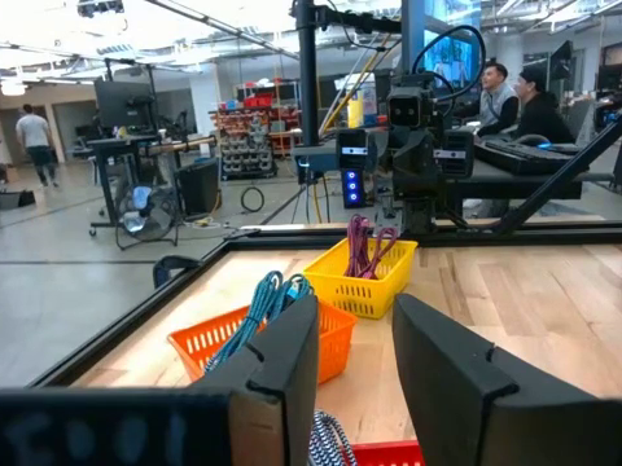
- How long would a straight line from the spot at pixel (x=570, y=264) to the spot at pixel (x=127, y=88) be?
(A) 1922mm
(B) 2773mm
(C) 5773mm
(D) 4001mm
- D
- So how far is the spot at pixel (x=178, y=139) from the spot at pixel (x=433, y=177)?
(A) 2567mm
(B) 1645mm
(C) 1054mm
(D) 4007mm
- D
- Which one's nearer, the spot at pixel (x=433, y=177) or the spot at pixel (x=384, y=158)?
(A) the spot at pixel (x=384, y=158)
(B) the spot at pixel (x=433, y=177)
- A
- What depth would a depth sensor at the camera report for the spot at pixel (x=570, y=264)?
(A) 648mm
(B) 395mm
- A
- How far is it from the spot at pixel (x=294, y=297) over to the spot at pixel (x=384, y=158)?
(A) 108mm
(B) 50mm
(C) 234mm
(D) 507mm
- C
- What's the range from the camera to the spot at pixel (x=178, y=139)?
(A) 4300mm
(B) 1012mm
(C) 2086mm
- A
